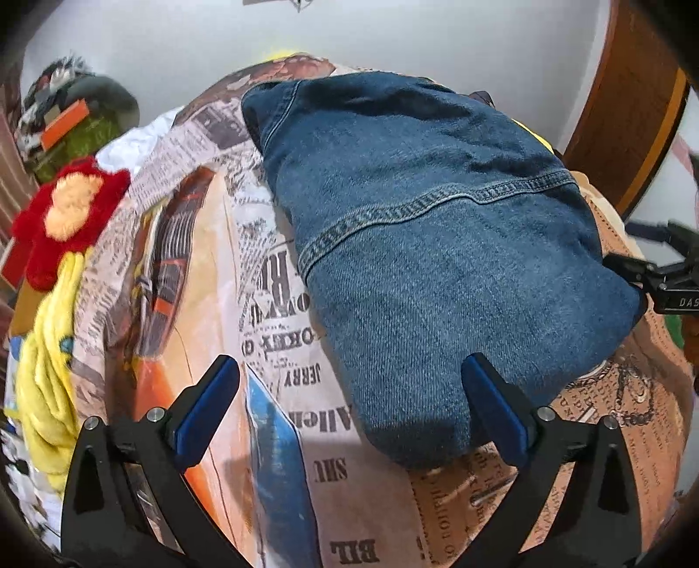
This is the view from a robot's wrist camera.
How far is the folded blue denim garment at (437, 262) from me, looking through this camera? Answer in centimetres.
12.3
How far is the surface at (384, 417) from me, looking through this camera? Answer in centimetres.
10.2
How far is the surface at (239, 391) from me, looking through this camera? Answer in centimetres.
17.8
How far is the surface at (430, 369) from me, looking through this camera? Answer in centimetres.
10.4
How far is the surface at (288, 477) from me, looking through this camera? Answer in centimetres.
13.7
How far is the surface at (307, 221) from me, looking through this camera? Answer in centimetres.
15.5
